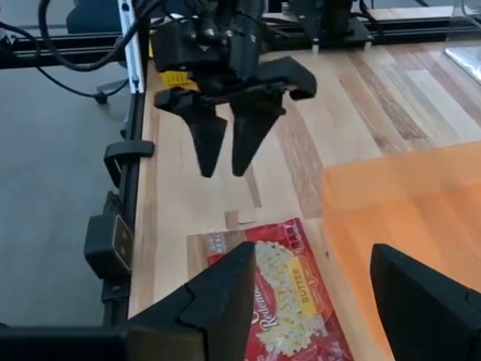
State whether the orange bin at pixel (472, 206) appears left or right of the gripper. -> From what I can see, right.
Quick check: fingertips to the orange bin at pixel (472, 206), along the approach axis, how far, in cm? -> The orange bin at pixel (472, 206) is 30.0 cm ahead.
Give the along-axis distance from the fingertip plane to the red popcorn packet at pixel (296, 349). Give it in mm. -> Around 132 mm to go.
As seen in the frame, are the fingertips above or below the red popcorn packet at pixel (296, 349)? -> In the frame, the fingertips are above the red popcorn packet at pixel (296, 349).
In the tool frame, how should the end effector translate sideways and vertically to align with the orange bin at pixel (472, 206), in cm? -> Aligning the claw with the orange bin at pixel (472, 206) in the end effector's frame takes 22.2 cm right and 10.3 cm down.
